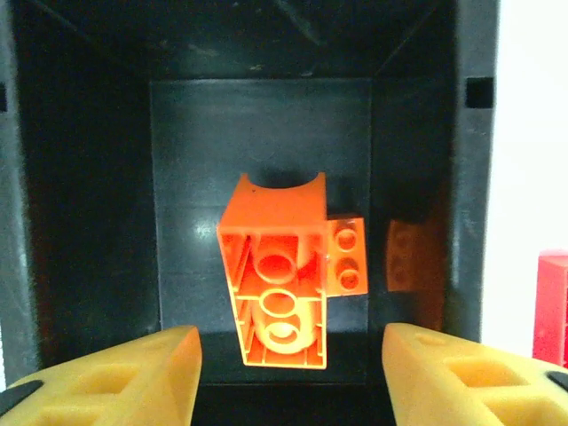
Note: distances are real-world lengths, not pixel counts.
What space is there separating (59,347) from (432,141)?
11.7cm

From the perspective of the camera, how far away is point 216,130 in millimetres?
155

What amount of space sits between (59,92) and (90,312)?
67mm

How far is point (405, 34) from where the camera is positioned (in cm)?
10.4

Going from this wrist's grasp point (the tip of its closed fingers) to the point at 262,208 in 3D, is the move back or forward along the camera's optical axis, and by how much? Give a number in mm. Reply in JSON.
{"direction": "forward", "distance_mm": 25}

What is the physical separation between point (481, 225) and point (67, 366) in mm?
95

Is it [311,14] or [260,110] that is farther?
[260,110]

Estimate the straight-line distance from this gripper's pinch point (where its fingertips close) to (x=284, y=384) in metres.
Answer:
0.089

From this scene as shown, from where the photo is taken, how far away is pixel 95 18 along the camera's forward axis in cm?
9.2

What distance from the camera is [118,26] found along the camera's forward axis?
9.8 cm

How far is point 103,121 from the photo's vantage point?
4.60 inches

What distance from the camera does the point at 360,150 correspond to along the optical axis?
15.4 centimetres

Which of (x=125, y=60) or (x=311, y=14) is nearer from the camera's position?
(x=311, y=14)

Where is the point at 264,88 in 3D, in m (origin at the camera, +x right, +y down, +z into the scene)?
(-0.010, -0.055, 0.152)

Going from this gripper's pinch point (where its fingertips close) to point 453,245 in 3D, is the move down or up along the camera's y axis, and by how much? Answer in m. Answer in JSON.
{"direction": "up", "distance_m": 0.027}

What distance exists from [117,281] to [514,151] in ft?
0.577

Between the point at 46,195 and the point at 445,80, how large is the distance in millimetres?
106

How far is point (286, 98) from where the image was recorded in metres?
0.153

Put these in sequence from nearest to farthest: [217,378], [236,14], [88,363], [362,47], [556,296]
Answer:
[88,363], [236,14], [362,47], [556,296], [217,378]

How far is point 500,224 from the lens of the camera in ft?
0.519

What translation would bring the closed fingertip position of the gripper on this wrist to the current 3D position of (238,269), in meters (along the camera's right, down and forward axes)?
(-0.018, -0.016, 0.020)

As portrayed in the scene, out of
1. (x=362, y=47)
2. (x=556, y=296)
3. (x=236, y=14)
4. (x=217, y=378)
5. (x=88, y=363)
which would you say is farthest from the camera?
(x=217, y=378)

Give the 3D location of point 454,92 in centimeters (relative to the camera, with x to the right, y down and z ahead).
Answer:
(3.9, -2.8, 7.9)

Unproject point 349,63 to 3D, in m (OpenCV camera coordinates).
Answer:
(0.024, -0.057, 0.132)

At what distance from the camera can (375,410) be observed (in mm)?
152

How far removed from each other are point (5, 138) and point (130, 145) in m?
0.055
